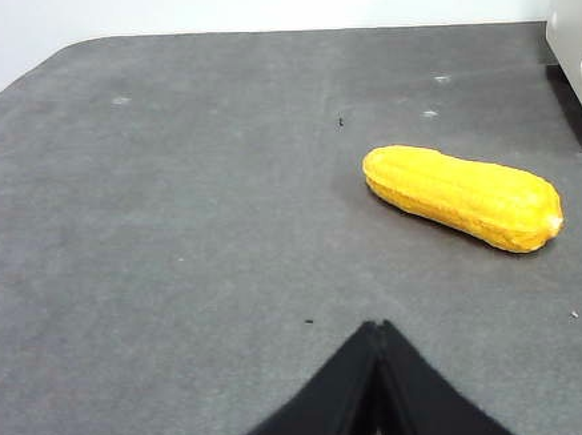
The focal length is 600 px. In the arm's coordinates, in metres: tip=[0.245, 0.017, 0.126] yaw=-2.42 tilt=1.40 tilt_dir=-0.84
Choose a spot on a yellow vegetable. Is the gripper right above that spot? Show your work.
Yellow vegetable: pixel (462, 196)
Spot straight below the gripper: below the image
Offset right in the image ≈ 0.046 m
Offset up in the image ≈ 0.211 m
Image right, in the arm's axes = (cos(yaw), sin(yaw)) = (cos(-2.42), sin(-2.42)) = (-0.751, -0.661)
Image up, in the arm's axes = (-sin(yaw), cos(yaw)) = (0.661, -0.751)
Move = offset right × image right + offset up × image up = 0.046 × (-0.751, -0.661) + 0.211 × (0.661, -0.751) = (0.105, -0.189) m
Goal = tip + move = (0.245, 0.017) + (0.105, -0.189) = (0.350, -0.172) m
Length of the move = √(0.105² + (-0.189)²) = 0.216 m
Lined up (within 0.02 m)? 0.216 ≥ 0.02, so no
